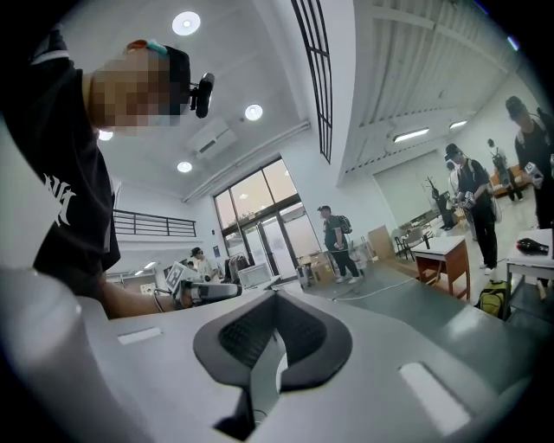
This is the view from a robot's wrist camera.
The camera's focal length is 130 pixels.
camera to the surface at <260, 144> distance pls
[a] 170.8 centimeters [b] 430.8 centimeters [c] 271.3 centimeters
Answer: [b]
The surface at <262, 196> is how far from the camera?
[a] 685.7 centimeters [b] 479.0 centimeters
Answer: [b]
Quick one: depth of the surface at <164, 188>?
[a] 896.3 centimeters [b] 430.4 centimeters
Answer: [b]
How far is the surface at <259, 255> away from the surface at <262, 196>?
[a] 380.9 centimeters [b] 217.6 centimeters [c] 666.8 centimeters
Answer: [b]
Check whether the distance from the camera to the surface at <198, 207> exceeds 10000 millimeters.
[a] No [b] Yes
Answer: [a]
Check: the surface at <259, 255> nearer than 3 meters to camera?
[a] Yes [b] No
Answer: [b]
